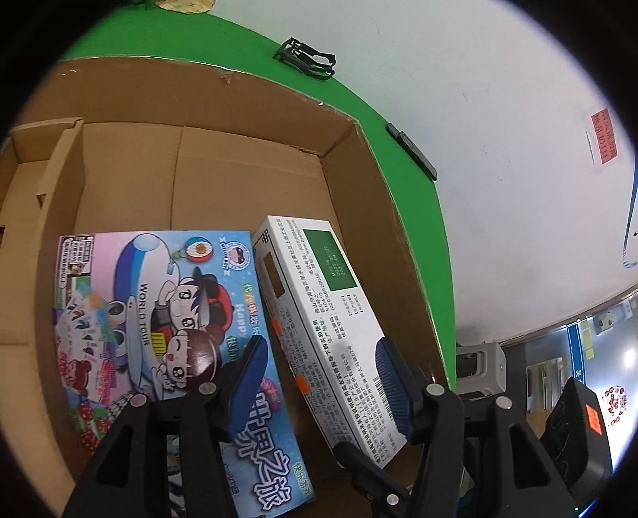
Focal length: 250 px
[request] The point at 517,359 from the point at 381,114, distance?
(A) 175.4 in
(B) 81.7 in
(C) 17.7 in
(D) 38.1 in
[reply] B
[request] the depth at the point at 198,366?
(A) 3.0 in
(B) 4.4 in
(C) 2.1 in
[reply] B
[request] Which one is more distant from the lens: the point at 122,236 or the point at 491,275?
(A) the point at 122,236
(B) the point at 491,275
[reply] B
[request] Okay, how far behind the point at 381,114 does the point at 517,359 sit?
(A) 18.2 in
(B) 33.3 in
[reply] B
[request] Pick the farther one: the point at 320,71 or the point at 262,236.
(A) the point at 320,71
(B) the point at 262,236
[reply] A
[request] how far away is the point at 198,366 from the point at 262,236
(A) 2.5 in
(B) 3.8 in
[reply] B
